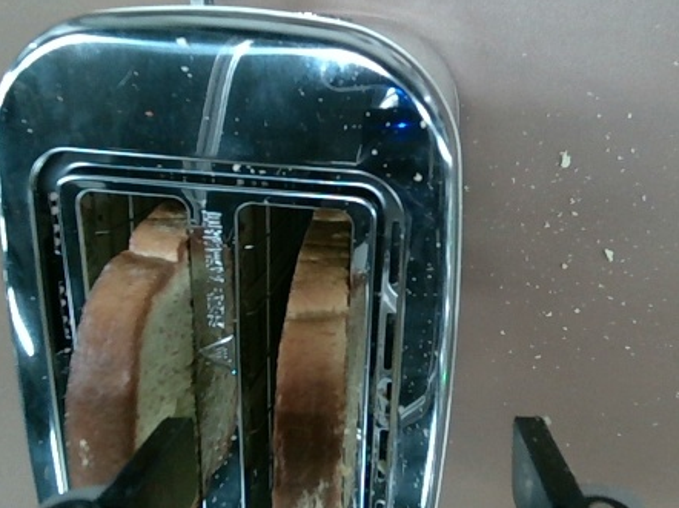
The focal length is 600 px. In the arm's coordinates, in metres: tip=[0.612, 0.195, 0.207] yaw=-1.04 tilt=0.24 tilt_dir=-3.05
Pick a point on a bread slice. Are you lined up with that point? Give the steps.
Bread slice: pixel (317, 401)
Where the gripper would land: (354, 434)
Offset right in the image ≈ -0.008 m
Offset up in the image ≈ 0.015 m
Image right, in the arm's axes = (cos(yaw), sin(yaw)) = (cos(-1.04), sin(-1.04)) = (0.506, -0.862)
Image up, in the arm's axes = (-sin(yaw), cos(yaw)) = (0.862, 0.506)
Move = offset right * image right + offset up * image up = -0.008 * (0.506, -0.862) + 0.015 * (0.862, 0.506) = (0.009, 0.014) m
Goal = tip + move = (0.612, 0.195) + (0.009, 0.014) = (0.621, 0.209) m
Distance to move = sqrt(0.009^2 + 0.014^2) = 0.017 m
Lined up (within 0.02 m)? 0.017 < 0.02, so yes
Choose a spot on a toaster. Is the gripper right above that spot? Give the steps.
Toaster: pixel (252, 117)
Where the gripper would land: (354, 434)
Offset right in the image ≈ -0.031 m
Offset up in the image ≈ 0.083 m
Image right, in the arm's axes = (cos(yaw), sin(yaw)) = (cos(-1.04), sin(-1.04)) = (0.506, -0.862)
Image up, in the arm's axes = (-sin(yaw), cos(yaw)) = (0.862, 0.506)
Move = offset right * image right + offset up * image up = -0.031 * (0.506, -0.862) + 0.083 * (0.862, 0.506) = (0.056, 0.069) m
Goal = tip + move = (0.612, 0.195) + (0.056, 0.069) = (0.668, 0.264) m
Distance to move = sqrt(0.056^2 + 0.069^2) = 0.089 m
Lined up (within 0.02 m)? 0.089 >= 0.02, so no
